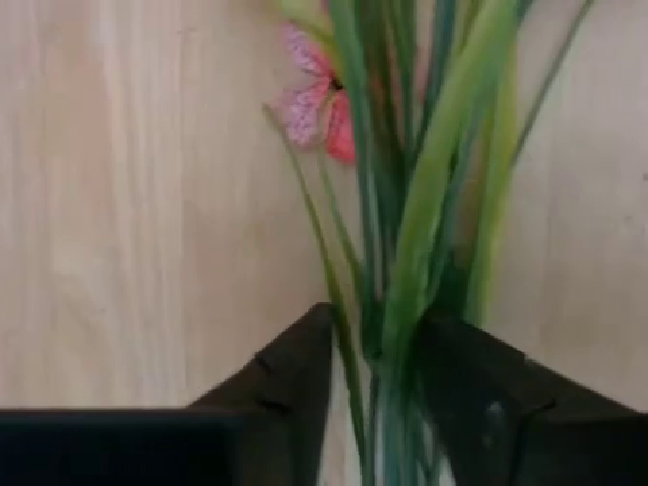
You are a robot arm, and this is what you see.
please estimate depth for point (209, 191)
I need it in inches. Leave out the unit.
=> 4.2
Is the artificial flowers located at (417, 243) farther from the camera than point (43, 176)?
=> No.
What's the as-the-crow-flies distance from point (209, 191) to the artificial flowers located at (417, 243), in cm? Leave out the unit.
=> 5.1
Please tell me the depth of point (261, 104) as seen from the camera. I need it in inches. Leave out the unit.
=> 3.9
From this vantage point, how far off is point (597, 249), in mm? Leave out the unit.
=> 88
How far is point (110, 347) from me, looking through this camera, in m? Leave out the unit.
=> 0.119
